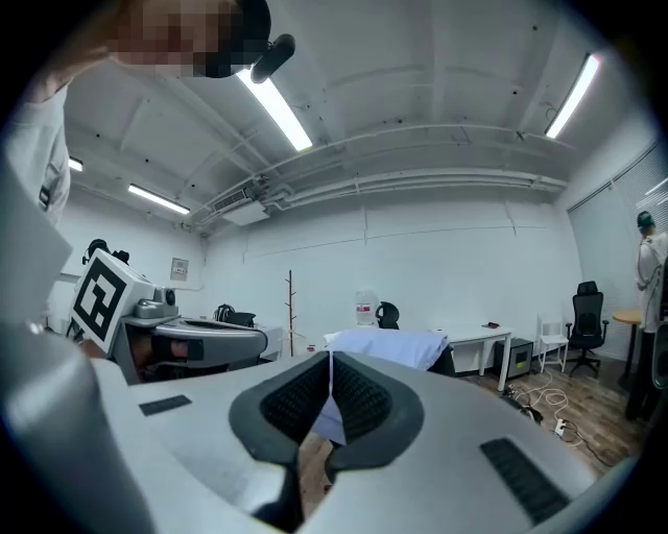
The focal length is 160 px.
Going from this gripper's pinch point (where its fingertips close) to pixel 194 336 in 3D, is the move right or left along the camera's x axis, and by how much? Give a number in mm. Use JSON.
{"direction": "left", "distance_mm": 111}

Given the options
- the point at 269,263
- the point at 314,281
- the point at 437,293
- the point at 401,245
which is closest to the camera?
the point at 437,293

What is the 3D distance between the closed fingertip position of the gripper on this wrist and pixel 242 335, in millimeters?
88

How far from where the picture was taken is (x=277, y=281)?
2608mm

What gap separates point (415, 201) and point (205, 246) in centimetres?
491.6

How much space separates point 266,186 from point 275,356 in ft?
9.329

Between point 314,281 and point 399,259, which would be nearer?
point 399,259

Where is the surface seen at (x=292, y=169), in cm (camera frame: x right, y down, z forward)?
(-68.0, -167.2, 228.1)

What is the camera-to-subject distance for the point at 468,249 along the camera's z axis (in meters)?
1.771

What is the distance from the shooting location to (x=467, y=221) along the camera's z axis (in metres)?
1.825

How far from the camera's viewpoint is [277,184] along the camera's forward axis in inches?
89.72

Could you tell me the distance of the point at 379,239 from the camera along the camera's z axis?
2.203 meters

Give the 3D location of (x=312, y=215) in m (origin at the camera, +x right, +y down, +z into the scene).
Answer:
(-0.373, -0.964, 2.622)

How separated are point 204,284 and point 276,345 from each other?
268.2cm

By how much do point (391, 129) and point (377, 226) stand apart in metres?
1.280

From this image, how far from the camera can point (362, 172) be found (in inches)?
89.54

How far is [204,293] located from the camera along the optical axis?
10.671ft

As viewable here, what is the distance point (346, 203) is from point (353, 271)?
114.4 centimetres

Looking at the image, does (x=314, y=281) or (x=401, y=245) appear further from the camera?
(x=314, y=281)

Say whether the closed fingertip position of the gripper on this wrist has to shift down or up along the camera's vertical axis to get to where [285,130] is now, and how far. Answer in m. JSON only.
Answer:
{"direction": "up", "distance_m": 1.374}

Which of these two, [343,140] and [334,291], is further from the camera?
[334,291]

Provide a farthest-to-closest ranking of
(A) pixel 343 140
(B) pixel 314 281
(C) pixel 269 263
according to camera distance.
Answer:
(C) pixel 269 263, (B) pixel 314 281, (A) pixel 343 140

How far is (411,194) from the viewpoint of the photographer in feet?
7.069

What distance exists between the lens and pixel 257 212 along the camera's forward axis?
2.503 meters

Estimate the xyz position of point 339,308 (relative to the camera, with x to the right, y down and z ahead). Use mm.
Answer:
(80, 534, 2205)

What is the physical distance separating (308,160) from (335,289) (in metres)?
2.084

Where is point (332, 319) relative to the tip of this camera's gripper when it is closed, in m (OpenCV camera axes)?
(-0.017, 0.652, 2.102)
